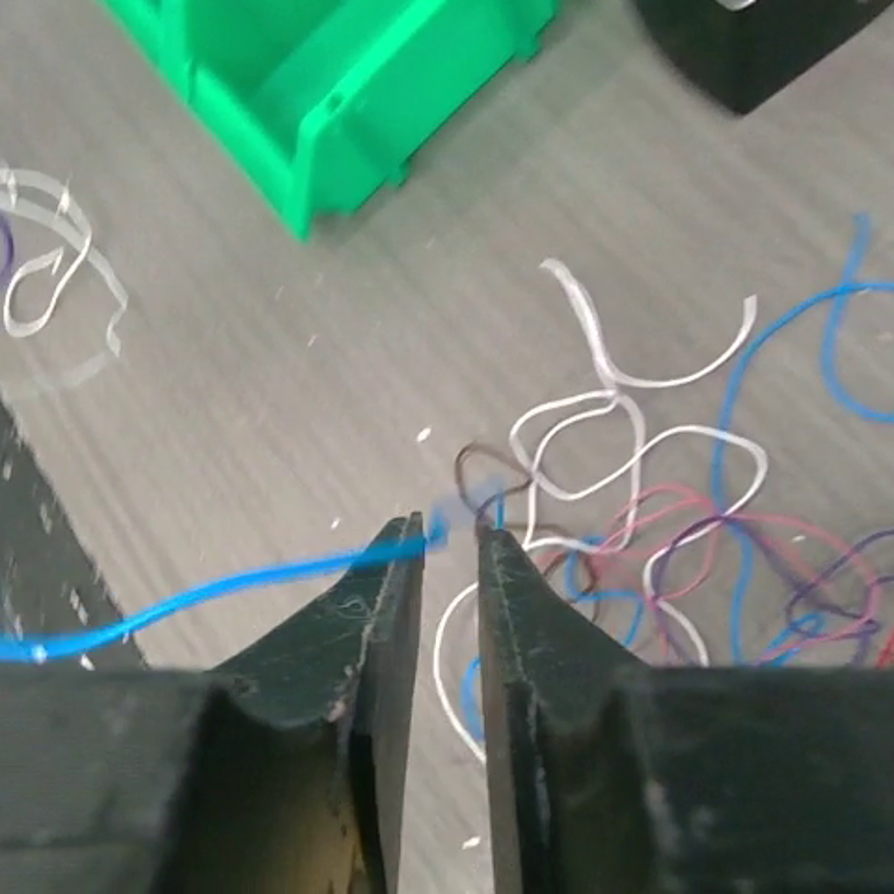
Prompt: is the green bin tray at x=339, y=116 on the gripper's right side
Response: No

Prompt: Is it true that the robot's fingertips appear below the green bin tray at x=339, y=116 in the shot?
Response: Yes.

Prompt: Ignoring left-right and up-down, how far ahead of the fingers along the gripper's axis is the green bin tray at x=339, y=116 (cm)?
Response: 24.2 centimeters ahead.

